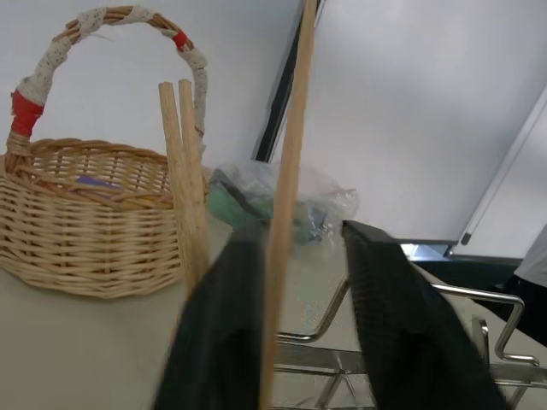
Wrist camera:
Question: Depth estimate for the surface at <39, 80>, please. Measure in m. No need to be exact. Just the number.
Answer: 0.26

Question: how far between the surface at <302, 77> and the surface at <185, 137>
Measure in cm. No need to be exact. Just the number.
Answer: 4

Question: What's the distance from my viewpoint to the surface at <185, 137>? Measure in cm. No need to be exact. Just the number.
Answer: 10

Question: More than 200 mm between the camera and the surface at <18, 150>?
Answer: yes

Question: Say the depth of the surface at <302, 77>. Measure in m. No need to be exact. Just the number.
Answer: 0.11

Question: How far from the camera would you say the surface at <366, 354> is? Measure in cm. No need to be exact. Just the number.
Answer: 8

